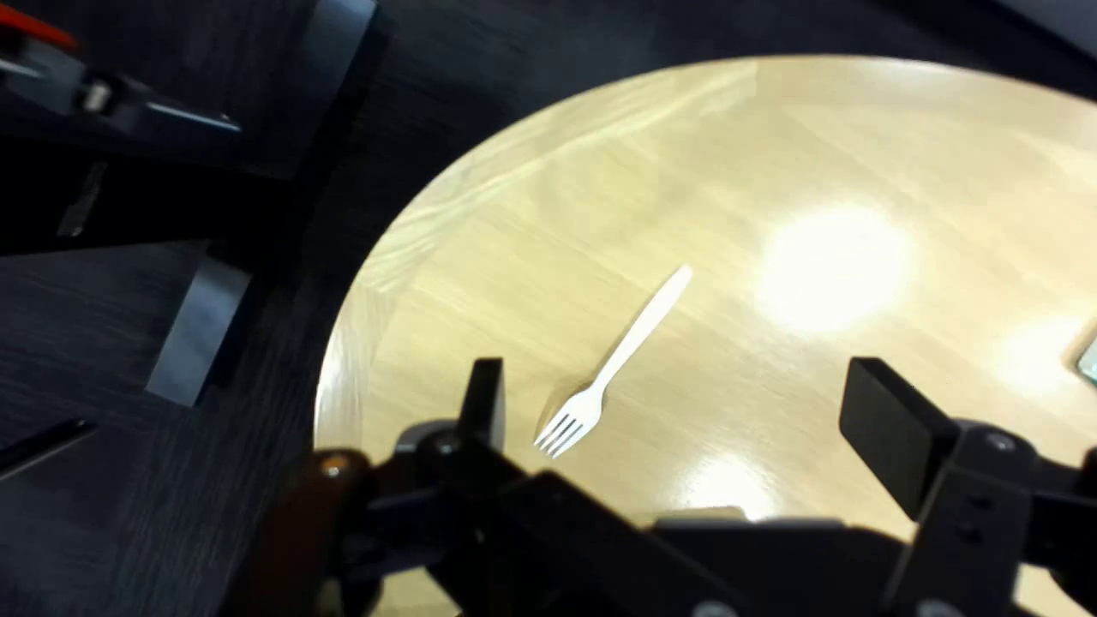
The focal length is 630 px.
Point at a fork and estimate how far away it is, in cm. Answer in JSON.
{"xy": [587, 406], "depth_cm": 42.6}
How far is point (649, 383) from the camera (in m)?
0.439
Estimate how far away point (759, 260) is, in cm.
43.5
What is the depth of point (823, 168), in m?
0.430
